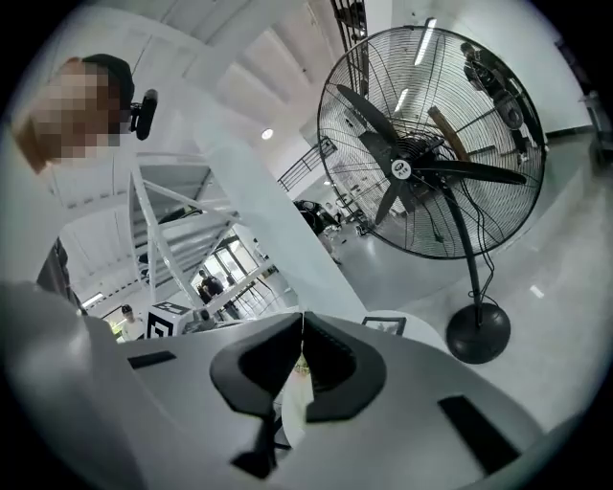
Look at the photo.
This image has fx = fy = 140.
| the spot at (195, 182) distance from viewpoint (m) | 0.926 |
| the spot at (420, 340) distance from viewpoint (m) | 0.271 |
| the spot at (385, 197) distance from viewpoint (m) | 0.531 |
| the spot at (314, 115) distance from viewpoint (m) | 4.611 |
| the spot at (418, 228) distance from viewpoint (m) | 0.518 |
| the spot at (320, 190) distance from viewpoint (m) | 5.748 |
